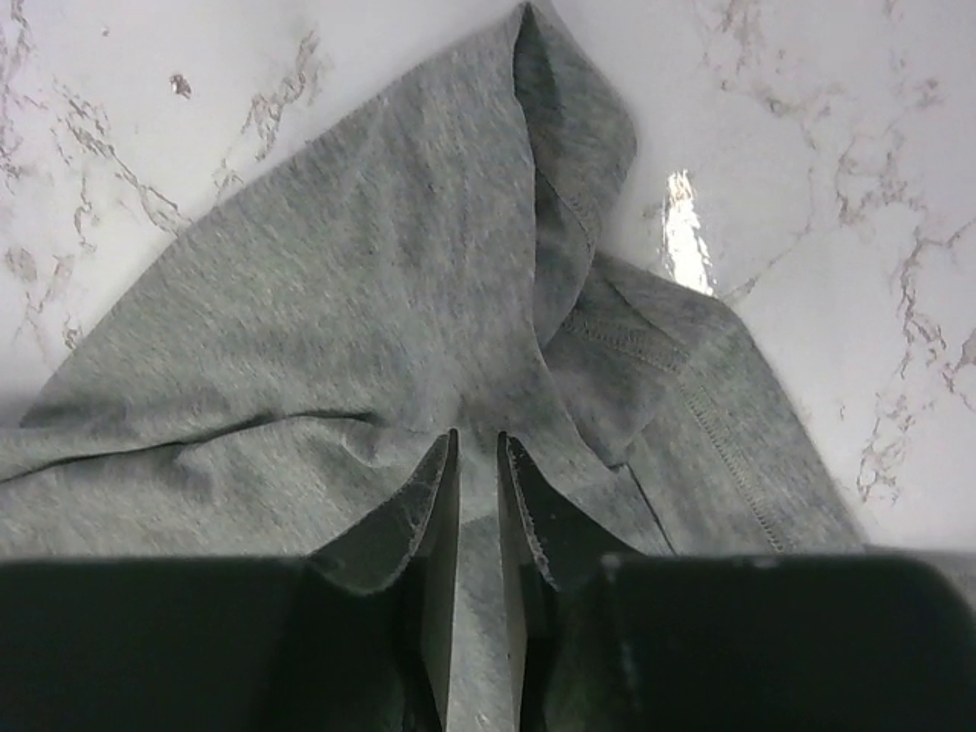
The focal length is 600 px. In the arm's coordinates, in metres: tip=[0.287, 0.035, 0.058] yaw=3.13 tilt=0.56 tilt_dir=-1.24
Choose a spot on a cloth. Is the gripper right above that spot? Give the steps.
Cloth: pixel (404, 285)
Spot straight below the gripper: (497, 408)
Gap right in the picture ≈ -0.029 m
Gap up in the picture ≈ 0.033 m
Picture right, in the arm's axes = (cos(yaw), sin(yaw)) = (cos(3.13), sin(3.13)) = (-1.000, 0.012)
Picture up, in the arm's axes = (-sin(yaw), cos(yaw)) = (-0.012, -1.000)
Move = gap right · picture right + gap up · picture up = -0.029 · (-1.000, 0.012) + 0.033 · (-0.012, -1.000) = (0.029, -0.033) m
Goal = tip + move = (0.287, 0.035) + (0.029, -0.033) = (0.316, 0.002) m
Distance to move = √(0.029² + (-0.033)²) = 0.044 m
Lined up (within 0.02 m)? 0.044 ≥ 0.02, so no
